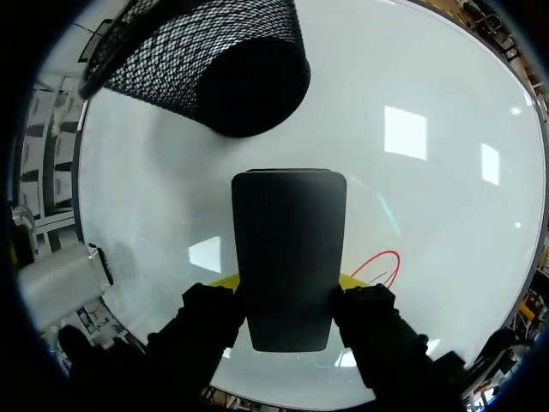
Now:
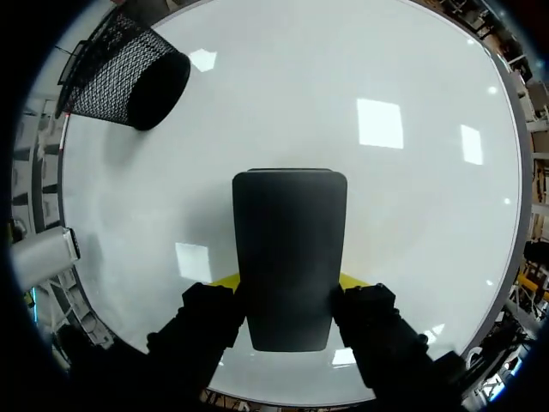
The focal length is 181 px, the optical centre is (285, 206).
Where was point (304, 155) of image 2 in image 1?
[433, 216]
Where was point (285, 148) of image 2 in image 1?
[422, 207]
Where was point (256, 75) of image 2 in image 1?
[402, 115]
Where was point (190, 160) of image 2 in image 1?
hidden
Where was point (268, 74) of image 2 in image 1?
[413, 119]
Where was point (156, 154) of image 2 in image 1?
hidden
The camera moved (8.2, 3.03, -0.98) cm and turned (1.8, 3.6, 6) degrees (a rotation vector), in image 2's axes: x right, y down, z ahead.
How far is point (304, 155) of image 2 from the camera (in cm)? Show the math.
Match in image 1: (433, 216)
Lens distortion: too large to triangulate
Depth ≈ 10.6 cm
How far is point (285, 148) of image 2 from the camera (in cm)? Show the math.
Match in image 1: (422, 207)
Lens distortion: too large to triangulate
Depth ≈ 10.7 cm
